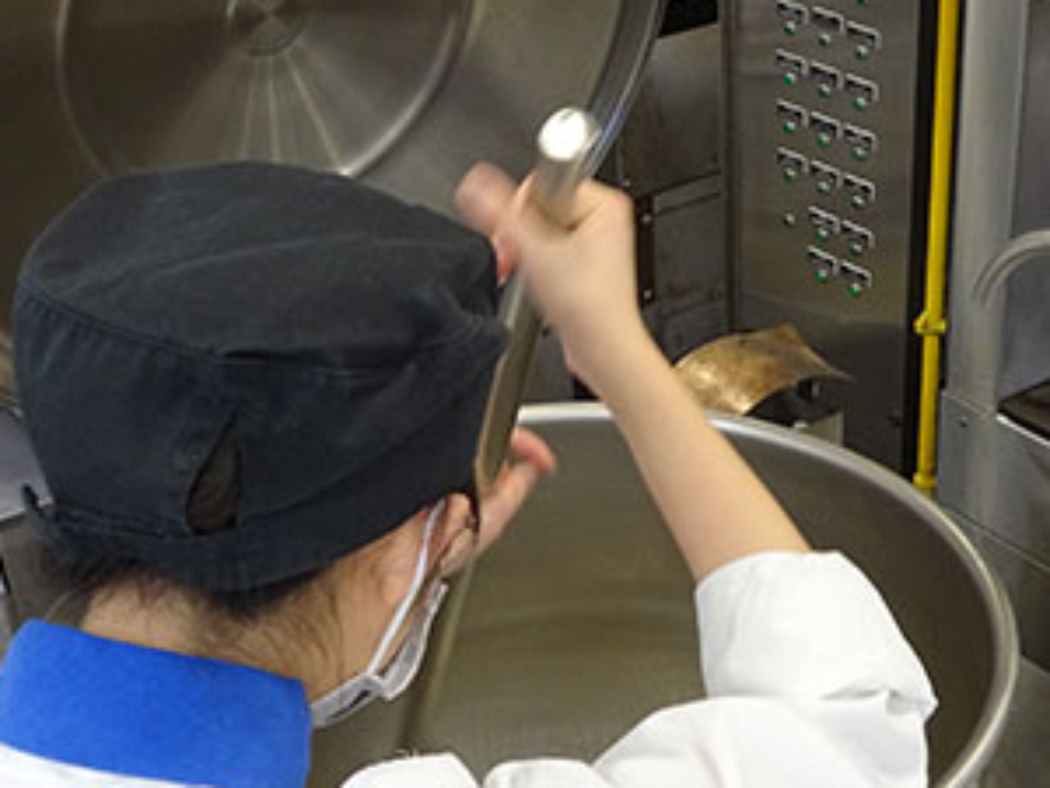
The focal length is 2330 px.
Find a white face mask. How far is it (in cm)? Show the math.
Pixel: (407, 653)
Endpoints: (327, 726), (446, 502)
Size in the image = sqrt((446 - 327)**2 + (726 - 502)**2) = 254 px
Actual size ~ 12.2 cm
Depth = focal length * actual size / size in the image = 2330 * 12.2 / 254 = 111.9 cm
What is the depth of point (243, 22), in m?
1.410
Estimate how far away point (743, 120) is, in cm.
184.2
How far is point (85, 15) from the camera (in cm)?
132.7
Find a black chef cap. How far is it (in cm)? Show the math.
Pixel: (250, 369)
Endpoints: (22, 404), (502, 330)
Size in the image = sqrt((502 - 22)**2 + (404 - 330)**2) = 486 px
Actual size ~ 20.6 cm
Depth = focal length * actual size / size in the image = 2330 * 20.6 / 486 = 98.8 cm
